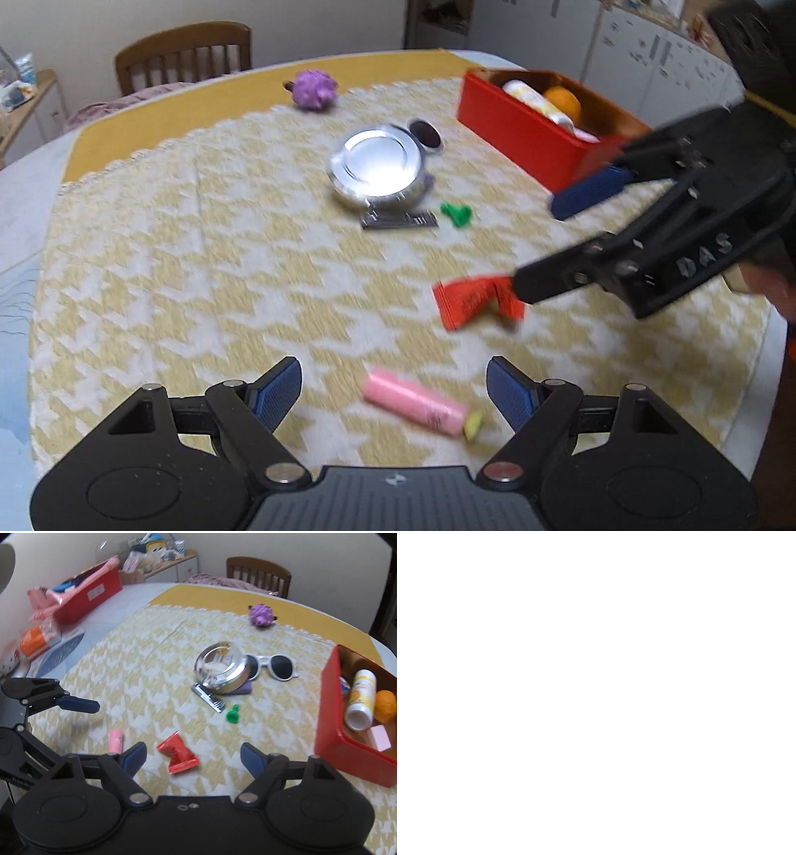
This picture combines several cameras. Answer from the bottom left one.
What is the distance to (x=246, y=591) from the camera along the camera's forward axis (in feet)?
1.596

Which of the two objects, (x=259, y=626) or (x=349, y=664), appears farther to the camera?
(x=259, y=626)

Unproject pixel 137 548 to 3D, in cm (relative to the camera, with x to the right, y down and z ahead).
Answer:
(-31.4, -84.9, 72.0)

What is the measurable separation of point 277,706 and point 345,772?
13.8 cm

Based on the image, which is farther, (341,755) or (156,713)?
(156,713)

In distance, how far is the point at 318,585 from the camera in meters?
0.781

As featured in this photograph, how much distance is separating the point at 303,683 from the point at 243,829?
0.277 metres

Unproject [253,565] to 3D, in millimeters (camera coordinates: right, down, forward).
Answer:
(351, -820, 834)

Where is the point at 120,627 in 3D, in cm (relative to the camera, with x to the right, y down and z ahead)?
(-18.1, -18.5, 40.4)

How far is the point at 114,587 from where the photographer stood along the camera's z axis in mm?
582

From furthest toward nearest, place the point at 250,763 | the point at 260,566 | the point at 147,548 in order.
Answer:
the point at 260,566
the point at 147,548
the point at 250,763

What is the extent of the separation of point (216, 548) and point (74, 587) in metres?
0.934

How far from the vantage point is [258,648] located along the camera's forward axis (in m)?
0.314

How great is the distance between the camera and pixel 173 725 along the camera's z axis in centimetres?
23.5

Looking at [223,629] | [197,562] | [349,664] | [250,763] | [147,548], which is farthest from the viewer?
[197,562]

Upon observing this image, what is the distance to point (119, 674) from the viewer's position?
0.300 m

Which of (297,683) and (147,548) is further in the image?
(147,548)

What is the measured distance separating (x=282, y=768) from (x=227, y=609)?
0.430 m

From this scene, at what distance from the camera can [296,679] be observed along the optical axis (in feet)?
0.869

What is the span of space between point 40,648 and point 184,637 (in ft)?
1.452

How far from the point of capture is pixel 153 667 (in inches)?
11.90

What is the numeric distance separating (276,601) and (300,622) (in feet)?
0.412

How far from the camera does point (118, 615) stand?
46.2 centimetres
